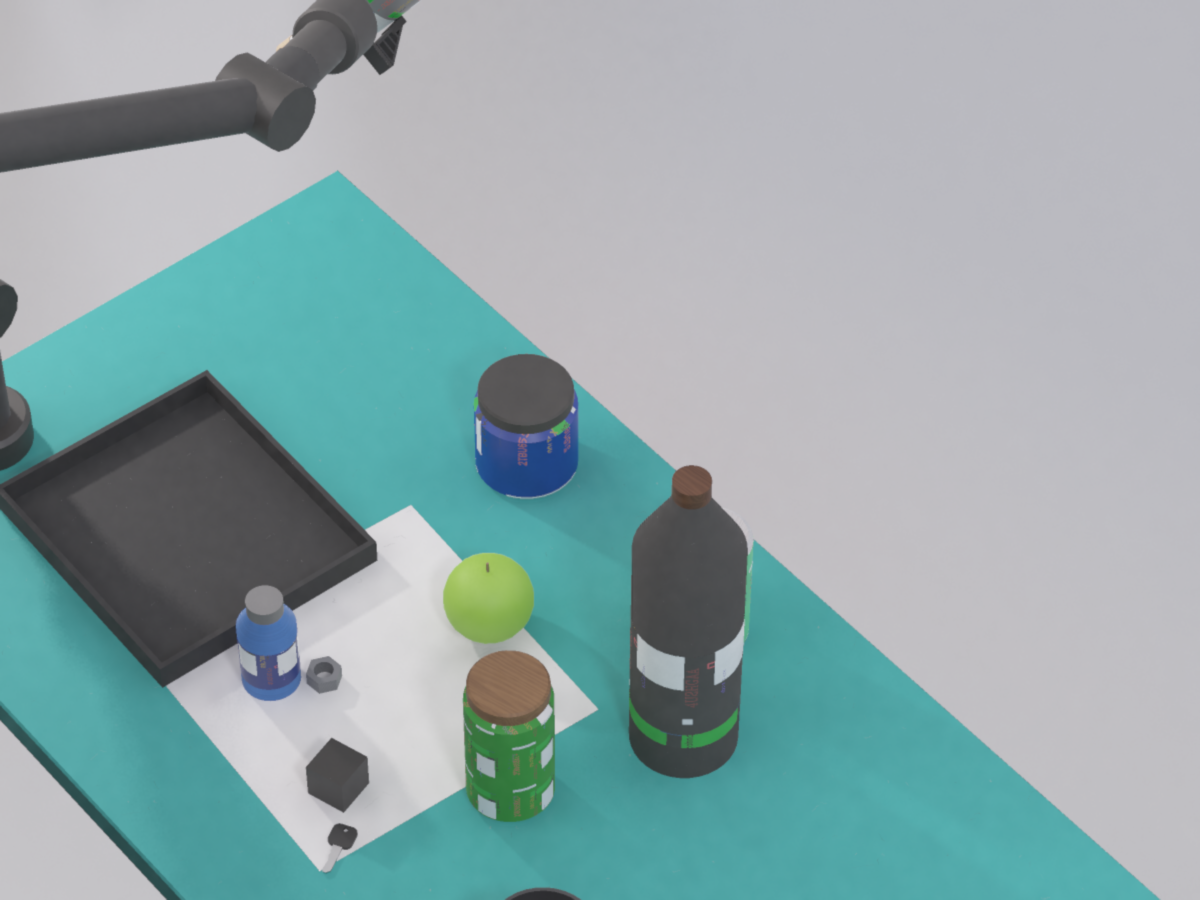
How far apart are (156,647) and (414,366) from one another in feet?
1.22

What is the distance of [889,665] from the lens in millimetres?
3178

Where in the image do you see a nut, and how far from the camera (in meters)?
(324, 667), 3.165 meters

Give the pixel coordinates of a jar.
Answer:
(526, 426)

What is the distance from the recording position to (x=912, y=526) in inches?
175.98

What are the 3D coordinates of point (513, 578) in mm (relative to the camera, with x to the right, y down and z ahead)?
(-70, 104, 3154)

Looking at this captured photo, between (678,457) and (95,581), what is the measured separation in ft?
4.62

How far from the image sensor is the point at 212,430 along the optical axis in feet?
10.95

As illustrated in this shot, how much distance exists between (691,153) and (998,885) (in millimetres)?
1975

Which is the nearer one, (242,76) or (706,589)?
(706,589)

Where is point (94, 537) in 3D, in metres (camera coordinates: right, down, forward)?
(-0.421, 0.073, 3.259)

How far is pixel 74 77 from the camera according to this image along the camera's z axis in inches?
195.05

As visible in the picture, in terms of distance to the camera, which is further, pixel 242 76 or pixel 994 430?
pixel 994 430

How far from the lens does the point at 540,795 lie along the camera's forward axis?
10.022 ft

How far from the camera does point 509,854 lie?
120.18 inches

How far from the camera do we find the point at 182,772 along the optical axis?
310.3 cm

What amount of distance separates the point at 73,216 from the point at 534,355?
5.397ft

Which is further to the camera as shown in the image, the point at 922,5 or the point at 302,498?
the point at 922,5

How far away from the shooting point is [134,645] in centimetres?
316.4
